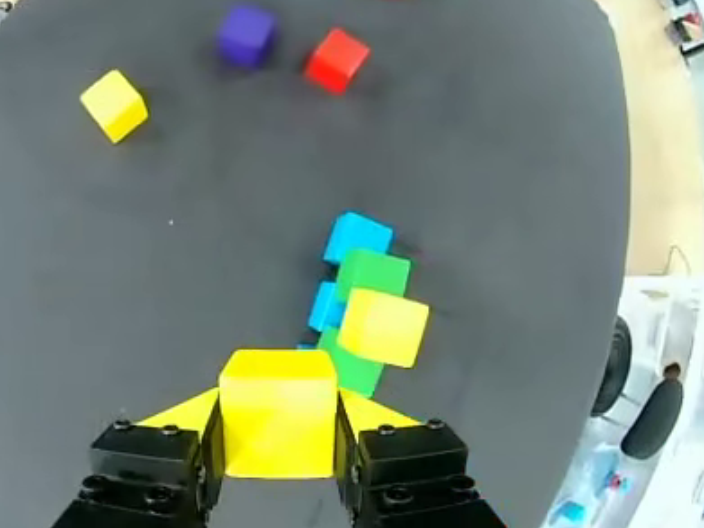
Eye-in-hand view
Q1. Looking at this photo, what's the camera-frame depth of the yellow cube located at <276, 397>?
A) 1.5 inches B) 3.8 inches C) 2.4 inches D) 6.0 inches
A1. B)

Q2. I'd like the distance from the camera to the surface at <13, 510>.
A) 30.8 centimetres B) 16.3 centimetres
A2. B)

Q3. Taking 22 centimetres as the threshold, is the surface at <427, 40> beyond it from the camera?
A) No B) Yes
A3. B)

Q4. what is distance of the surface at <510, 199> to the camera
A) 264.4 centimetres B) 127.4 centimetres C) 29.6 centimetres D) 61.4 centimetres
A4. C)

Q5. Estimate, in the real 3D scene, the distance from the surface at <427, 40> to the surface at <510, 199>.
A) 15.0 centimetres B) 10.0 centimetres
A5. A)

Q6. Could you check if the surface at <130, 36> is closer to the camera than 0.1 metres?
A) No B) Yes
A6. A)

